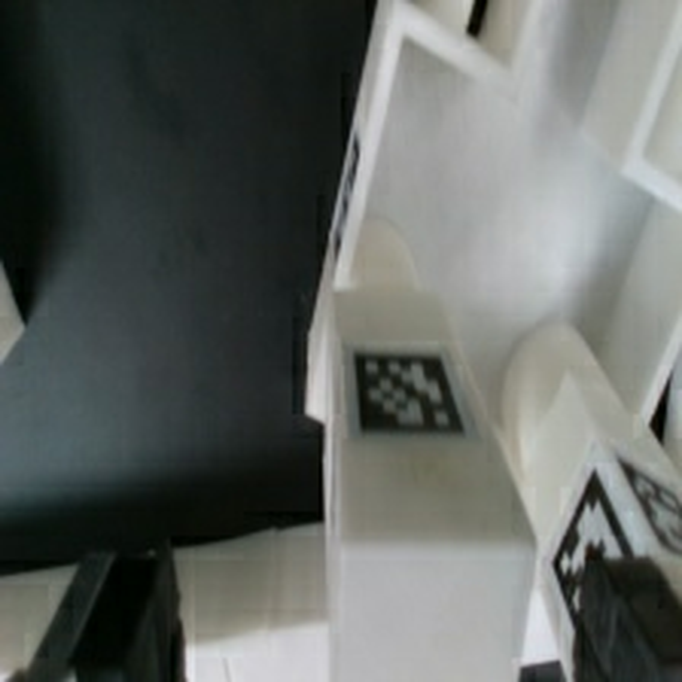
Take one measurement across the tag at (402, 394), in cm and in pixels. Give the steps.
Real span ≈ 1.9 cm
Opposite edges: (357, 394), (452, 394)
Span in the image = 452 - 357 = 95 px
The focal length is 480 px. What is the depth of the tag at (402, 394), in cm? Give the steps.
Distance from the camera = focal length * real span / span in the image = 480 * 1.9 / 95 = 9.6 cm
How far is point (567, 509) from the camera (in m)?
0.130
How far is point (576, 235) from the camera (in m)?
0.159
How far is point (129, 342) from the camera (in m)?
0.168
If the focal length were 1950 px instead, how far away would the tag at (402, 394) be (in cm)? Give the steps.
Distance from the camera = focal length * real span / span in the image = 1950 * 1.9 / 95 = 39.0 cm
